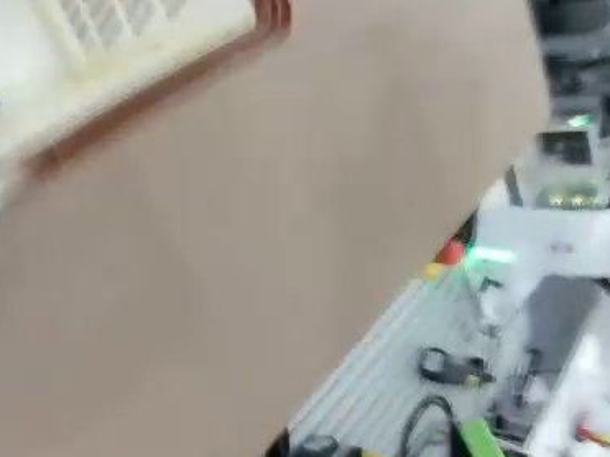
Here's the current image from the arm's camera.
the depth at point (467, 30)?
Roughly 78.5 cm.

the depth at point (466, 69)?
Roughly 78.0 cm.

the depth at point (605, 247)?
Roughly 85.8 cm.

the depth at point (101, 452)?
Roughly 41.1 cm.

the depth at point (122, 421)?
Roughly 42.6 cm.

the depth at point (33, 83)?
Roughly 36.4 cm.

